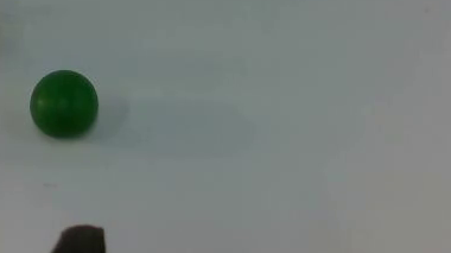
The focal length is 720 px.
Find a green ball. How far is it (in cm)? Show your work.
Position in the image: (64, 99)
Edges: (30, 103), (97, 103)
Size in pixels = 97 - 30 = 67 px
Physical size ≈ 4.3 cm
Depth = focal length * physical size / size in pixels = 720 * 4.3 / 67 = 46.2 cm
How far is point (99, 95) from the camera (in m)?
0.496
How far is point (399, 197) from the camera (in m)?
0.445
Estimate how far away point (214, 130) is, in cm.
47.7
